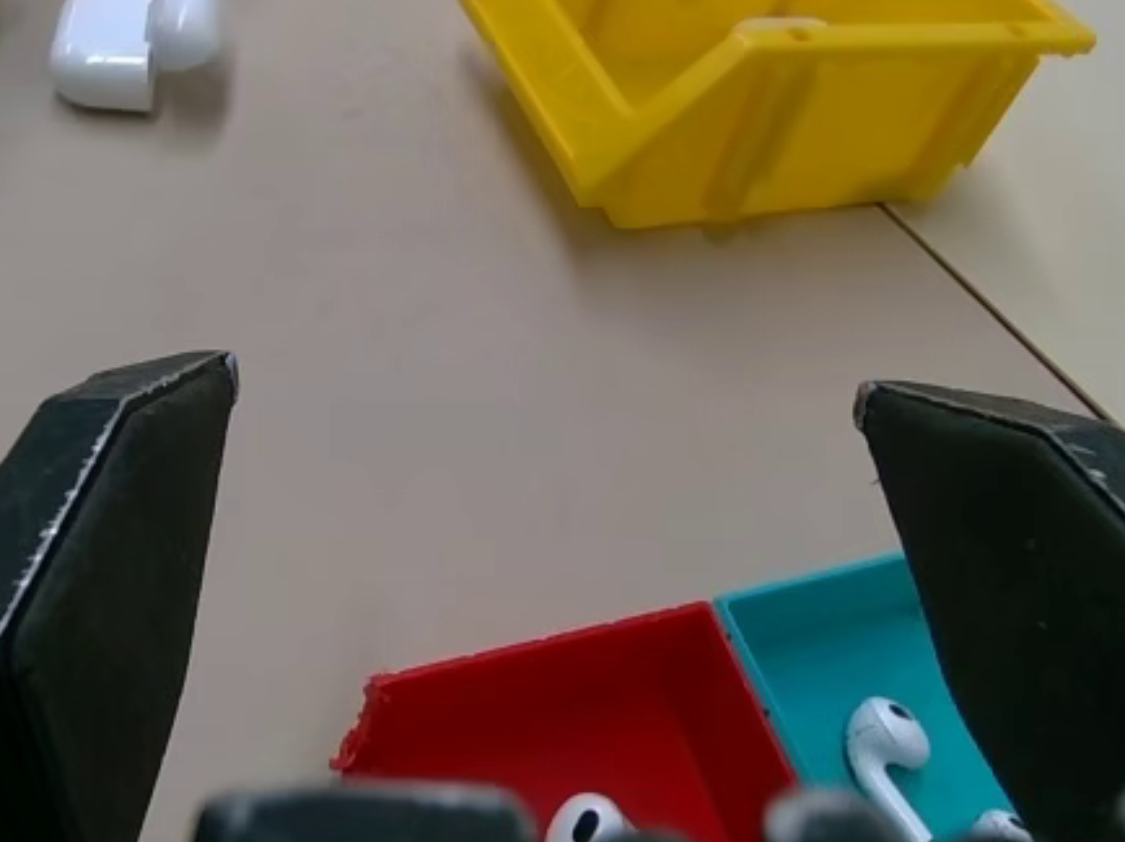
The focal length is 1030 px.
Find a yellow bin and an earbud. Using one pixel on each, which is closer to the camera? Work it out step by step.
Yellow bin: pixel (729, 45), depth: about 26.9 cm
Earbud: pixel (885, 734), depth: about 20.4 cm
Depths: 20.4 < 26.9
Closer: earbud
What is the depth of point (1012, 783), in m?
0.076
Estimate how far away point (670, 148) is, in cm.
28.6
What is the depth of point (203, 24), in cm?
30.8
